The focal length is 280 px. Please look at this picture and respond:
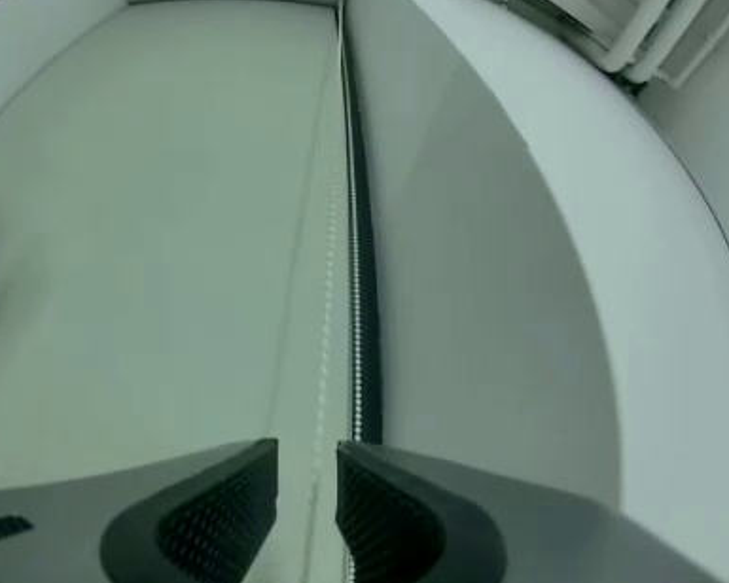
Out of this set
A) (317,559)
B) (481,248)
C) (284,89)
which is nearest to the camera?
(481,248)

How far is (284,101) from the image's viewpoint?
0.441 metres

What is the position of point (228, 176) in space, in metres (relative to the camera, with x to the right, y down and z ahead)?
(-0.179, -0.158, 0.340)

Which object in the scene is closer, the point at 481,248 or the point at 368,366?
the point at 481,248

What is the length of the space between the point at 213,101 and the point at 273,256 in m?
0.329

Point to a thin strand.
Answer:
[322,373]

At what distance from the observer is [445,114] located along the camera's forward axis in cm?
21.2

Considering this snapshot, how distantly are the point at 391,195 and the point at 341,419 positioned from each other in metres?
0.252

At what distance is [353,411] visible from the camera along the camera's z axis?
0.947 feet

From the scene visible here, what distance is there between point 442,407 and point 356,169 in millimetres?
361

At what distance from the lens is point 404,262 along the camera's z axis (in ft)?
0.940

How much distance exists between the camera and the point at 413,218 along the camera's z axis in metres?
0.269

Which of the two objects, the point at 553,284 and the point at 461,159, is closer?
the point at 553,284

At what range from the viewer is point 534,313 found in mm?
130

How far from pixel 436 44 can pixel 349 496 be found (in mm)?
338

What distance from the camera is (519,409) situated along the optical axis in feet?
0.427

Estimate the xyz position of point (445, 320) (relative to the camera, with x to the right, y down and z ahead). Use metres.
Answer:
(0.059, 0.021, 0.209)

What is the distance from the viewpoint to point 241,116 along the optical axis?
1.292 feet
